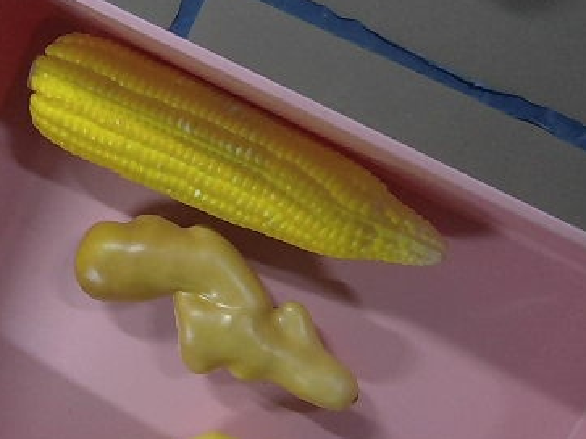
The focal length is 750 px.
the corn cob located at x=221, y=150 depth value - 30 cm
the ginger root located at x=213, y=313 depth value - 32 cm
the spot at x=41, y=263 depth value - 35 cm
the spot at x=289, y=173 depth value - 30 cm
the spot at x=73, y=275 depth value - 35 cm
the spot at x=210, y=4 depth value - 34 cm
